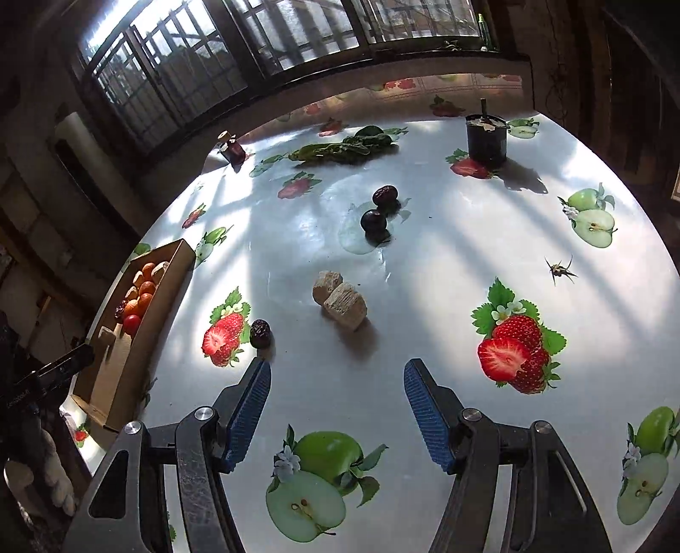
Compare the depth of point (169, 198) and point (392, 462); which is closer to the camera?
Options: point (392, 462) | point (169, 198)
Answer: point (392, 462)
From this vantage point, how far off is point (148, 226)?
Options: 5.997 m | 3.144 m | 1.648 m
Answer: 1.648 m
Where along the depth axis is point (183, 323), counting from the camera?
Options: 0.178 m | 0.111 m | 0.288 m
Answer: 0.288 m
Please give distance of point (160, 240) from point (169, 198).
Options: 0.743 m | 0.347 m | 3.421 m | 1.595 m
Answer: 1.595 m
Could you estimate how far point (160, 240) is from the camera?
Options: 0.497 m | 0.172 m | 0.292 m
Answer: 0.497 m
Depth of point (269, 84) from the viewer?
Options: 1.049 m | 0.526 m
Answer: 1.049 m
